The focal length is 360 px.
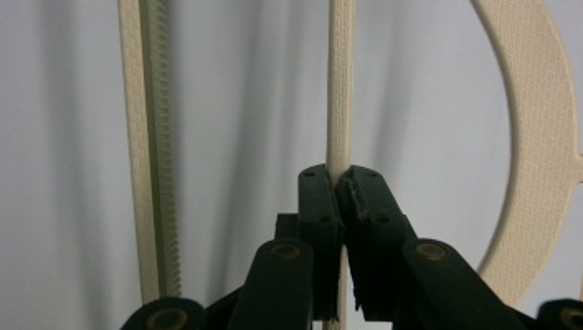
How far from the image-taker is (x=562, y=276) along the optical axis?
0.325m

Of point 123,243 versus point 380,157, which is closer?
point 123,243

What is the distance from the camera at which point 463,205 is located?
0.242m

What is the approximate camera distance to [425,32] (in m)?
0.209

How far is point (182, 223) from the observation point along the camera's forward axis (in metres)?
0.154

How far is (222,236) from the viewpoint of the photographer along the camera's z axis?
6.40 inches

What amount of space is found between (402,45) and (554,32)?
0.129 m

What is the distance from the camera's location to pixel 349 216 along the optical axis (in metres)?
0.086

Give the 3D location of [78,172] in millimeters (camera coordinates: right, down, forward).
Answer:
(-79, 3, 135)

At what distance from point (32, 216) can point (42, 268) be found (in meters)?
0.019

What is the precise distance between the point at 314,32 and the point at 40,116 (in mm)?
119

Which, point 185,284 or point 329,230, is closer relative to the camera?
point 329,230

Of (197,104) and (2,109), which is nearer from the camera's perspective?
(2,109)

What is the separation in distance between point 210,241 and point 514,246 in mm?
119

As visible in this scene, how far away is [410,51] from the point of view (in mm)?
205

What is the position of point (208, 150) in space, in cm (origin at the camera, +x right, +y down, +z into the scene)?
(-3.5, -0.6, 15.6)

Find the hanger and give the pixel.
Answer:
(337, 75)

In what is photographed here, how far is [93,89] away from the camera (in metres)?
0.135
